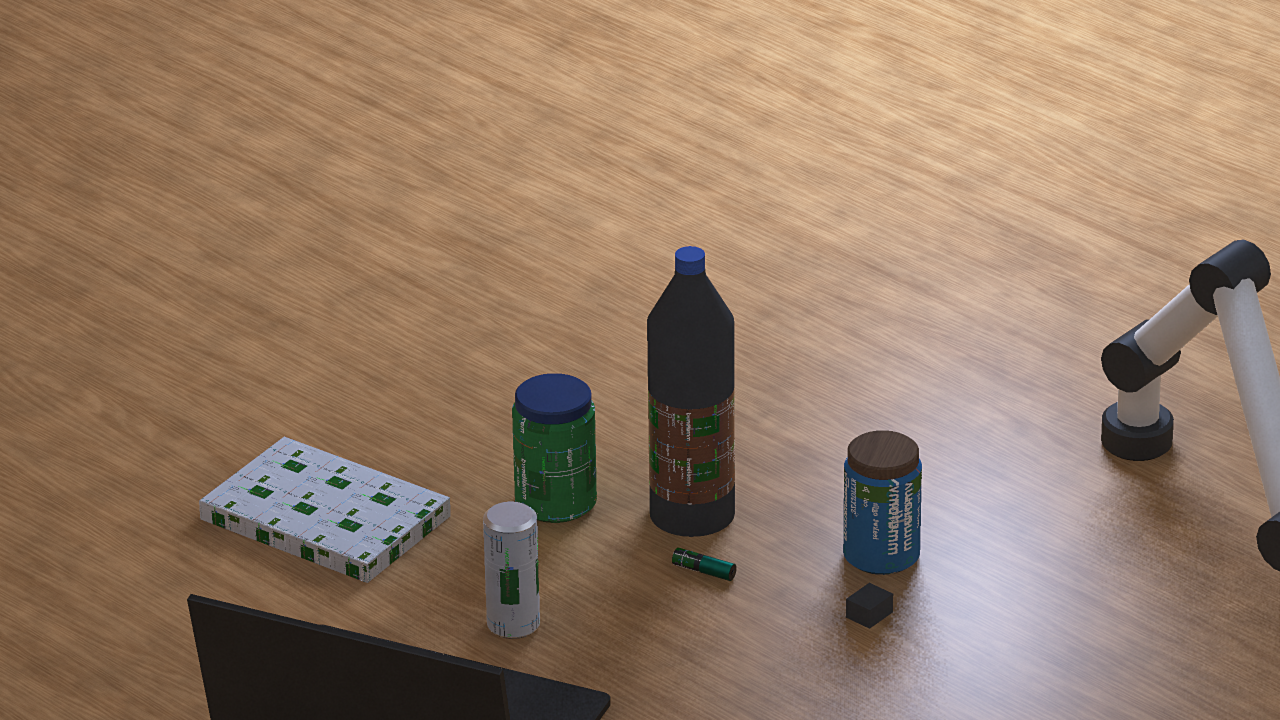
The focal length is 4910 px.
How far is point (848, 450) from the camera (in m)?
4.923
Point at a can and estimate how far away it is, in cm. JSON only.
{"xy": [511, 570], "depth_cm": 482.8}
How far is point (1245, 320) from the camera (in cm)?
490.7
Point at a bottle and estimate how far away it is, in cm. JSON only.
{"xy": [691, 403], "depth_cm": 494.1}
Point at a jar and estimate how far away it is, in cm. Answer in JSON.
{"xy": [882, 502], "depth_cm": 491.0}
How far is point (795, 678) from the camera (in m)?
4.814
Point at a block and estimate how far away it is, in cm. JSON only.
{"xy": [869, 605], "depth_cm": 487.9}
